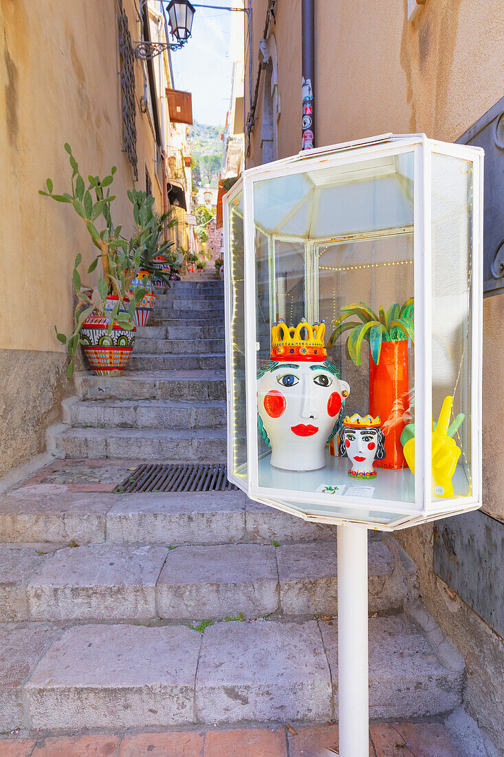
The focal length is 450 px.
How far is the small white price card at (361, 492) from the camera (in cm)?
105.5
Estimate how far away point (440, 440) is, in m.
0.989
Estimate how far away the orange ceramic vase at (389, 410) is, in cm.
121.8
